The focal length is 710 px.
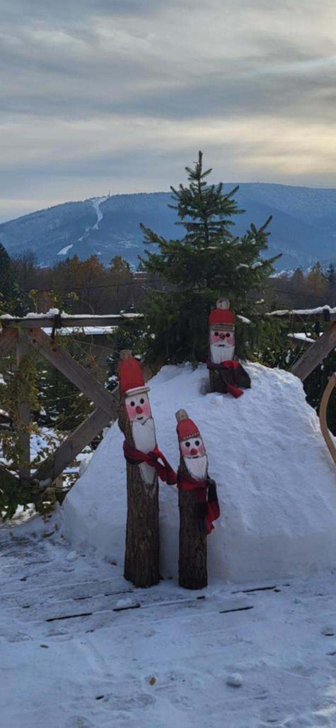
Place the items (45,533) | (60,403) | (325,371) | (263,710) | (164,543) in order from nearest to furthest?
(263,710) → (164,543) → (45,533) → (60,403) → (325,371)

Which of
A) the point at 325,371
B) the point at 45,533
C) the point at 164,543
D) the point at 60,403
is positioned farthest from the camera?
the point at 325,371

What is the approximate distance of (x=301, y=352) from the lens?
667cm

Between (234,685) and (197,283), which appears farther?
(197,283)

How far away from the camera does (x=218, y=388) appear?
196 inches

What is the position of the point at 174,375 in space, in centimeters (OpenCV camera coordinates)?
(5, 9, 537)

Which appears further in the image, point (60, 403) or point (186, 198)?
point (60, 403)

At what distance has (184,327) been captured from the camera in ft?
17.3

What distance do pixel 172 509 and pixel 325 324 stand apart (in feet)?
8.40

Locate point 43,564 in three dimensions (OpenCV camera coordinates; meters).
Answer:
(-0.81, 1.31, 4.64)

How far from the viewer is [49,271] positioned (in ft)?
246

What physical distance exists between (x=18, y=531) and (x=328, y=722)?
9.71ft

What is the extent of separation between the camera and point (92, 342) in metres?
6.15

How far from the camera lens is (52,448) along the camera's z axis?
19.7ft

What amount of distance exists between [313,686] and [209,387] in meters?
2.27

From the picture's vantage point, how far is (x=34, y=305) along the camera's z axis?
590 cm

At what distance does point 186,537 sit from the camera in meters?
4.17

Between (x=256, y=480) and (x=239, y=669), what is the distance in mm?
1365

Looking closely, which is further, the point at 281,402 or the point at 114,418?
the point at 114,418

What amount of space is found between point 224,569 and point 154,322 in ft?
6.21

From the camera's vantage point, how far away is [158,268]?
17.2 feet

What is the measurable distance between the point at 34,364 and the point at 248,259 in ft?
6.27

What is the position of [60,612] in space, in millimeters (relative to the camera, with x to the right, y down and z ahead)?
(-597, 1379, 3958)
